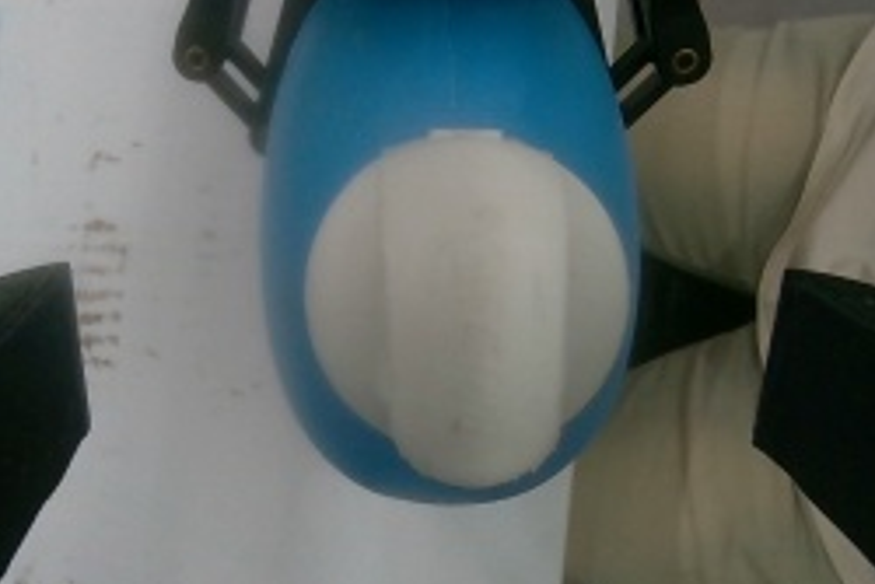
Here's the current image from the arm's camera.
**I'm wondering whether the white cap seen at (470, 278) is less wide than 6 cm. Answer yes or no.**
yes

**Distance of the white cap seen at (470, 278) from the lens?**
It's roughly 0.077 m from the lens.

